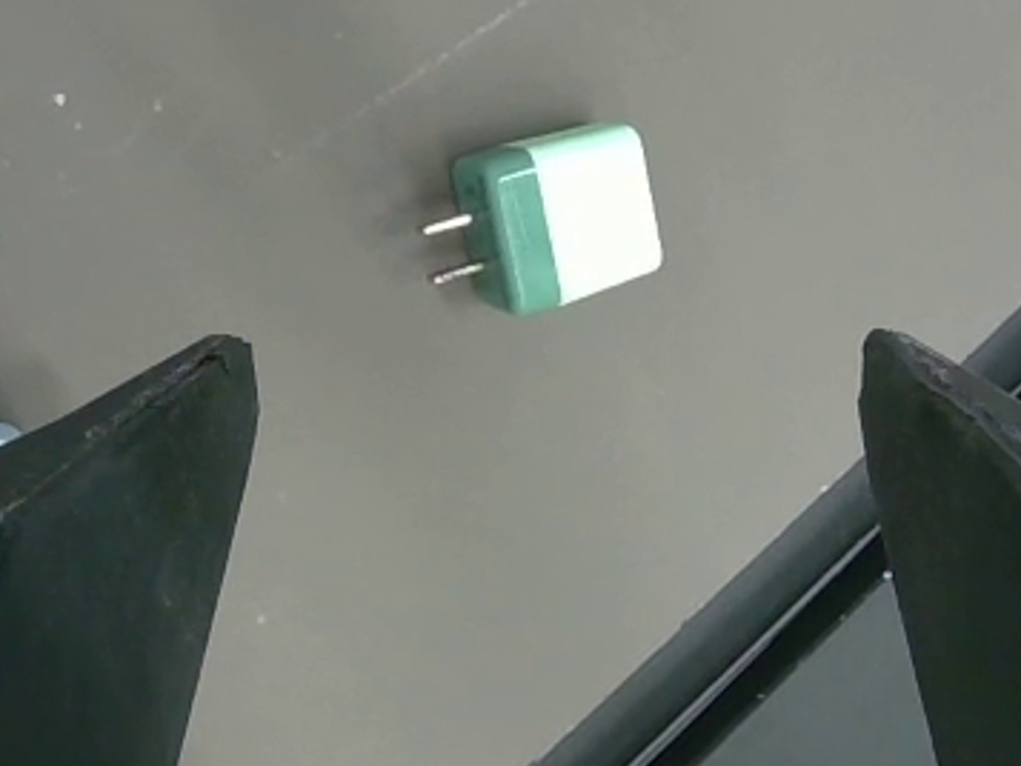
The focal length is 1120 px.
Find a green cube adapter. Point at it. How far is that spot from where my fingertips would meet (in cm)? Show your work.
Where the fingertips would meet: at (553, 363), depth ~ 14.9 cm
Green cube adapter: at (553, 218), depth ~ 27.9 cm
Ahead = object depth - fingertip depth = 27.9 - 14.9 = 13.0 cm
Right of the fingertips ~ 0.1 cm
Down from the fingertips ~ -1.9 cm
Straight-line distance = sqrt(ahead**2 + right**2 + down**2) = sqrt(13.0**2 + 0.1**2 + (-1.9)**2) = 13.1 cm
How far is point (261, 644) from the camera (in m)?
0.284
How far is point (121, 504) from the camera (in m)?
0.106
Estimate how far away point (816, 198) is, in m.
0.344
